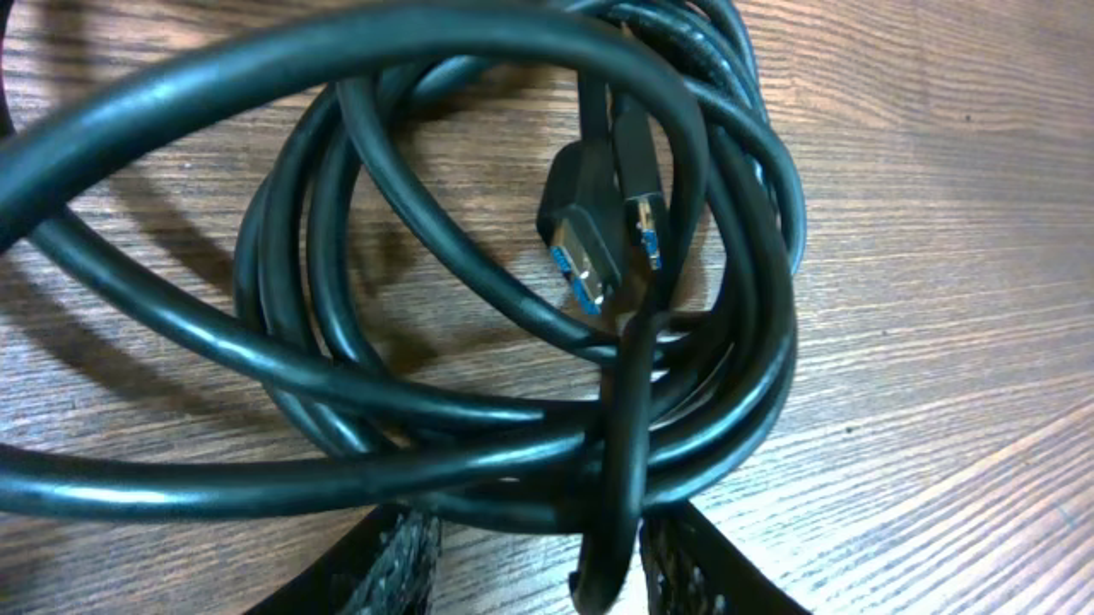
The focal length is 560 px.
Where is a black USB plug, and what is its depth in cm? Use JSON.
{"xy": [578, 219], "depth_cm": 9.6}
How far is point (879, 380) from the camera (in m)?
0.173
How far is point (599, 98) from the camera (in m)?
0.108
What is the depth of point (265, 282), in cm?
7.9
